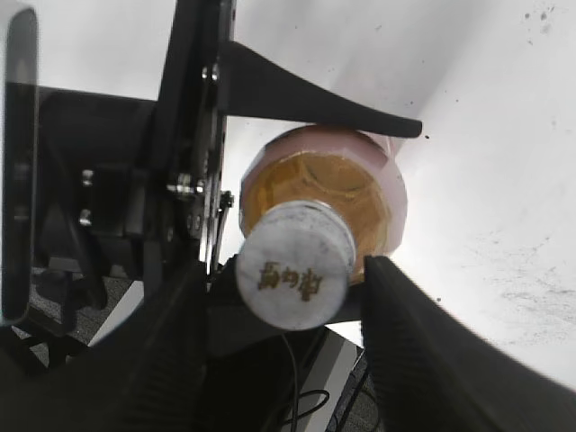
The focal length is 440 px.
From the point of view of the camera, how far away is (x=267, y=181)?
0.459 ft

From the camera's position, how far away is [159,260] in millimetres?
139

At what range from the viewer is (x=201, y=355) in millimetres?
111

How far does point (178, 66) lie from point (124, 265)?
2.56 inches

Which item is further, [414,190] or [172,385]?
[414,190]

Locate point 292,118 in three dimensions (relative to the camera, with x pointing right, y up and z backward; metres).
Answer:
(0.001, 0.026, -0.142)

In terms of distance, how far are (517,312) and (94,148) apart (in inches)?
11.97

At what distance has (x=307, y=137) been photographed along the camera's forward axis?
14.5cm

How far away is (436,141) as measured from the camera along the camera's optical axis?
30.2 cm

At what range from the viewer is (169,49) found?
13.9 cm

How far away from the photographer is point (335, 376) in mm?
859

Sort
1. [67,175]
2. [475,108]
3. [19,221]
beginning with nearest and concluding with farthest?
1. [19,221]
2. [67,175]
3. [475,108]

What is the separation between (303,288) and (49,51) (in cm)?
33.2

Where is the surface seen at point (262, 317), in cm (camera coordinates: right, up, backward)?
(-0.7, -2.8, -10.6)

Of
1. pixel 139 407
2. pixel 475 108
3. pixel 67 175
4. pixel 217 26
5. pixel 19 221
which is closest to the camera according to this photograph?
pixel 139 407

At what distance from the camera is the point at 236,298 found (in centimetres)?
14.8

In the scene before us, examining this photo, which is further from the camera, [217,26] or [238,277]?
[217,26]

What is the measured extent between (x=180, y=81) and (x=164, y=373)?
89 millimetres

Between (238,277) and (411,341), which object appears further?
(238,277)

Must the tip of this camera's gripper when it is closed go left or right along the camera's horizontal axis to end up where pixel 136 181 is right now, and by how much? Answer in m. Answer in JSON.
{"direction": "left", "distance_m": 0.042}

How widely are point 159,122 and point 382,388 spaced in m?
0.10

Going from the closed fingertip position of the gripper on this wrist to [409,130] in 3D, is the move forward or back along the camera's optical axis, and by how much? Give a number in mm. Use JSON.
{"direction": "forward", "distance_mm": 26}

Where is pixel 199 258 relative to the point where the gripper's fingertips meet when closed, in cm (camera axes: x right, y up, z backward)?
(-3.2, 0.3, -4.1)

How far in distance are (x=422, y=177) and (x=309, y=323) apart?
227mm

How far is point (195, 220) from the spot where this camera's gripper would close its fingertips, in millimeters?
50

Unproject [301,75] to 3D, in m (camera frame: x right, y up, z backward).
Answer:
(0.008, 0.086, -0.309)

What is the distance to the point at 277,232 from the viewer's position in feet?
0.33
